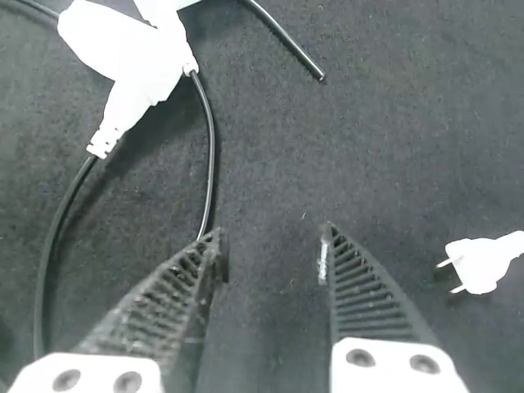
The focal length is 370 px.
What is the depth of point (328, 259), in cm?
11.5
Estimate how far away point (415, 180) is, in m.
0.175
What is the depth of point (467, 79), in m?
0.191
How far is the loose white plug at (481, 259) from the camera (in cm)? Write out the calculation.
Physical size ≈ 2.3 cm
Edge pixels: (478, 238), (486, 292)
Apparent size = √((486 - 478)² + (292 - 238)²) = 55 px
Depth = focal length × physical size / apparent size = 370 × 2.3 / 55 = 15.5 cm
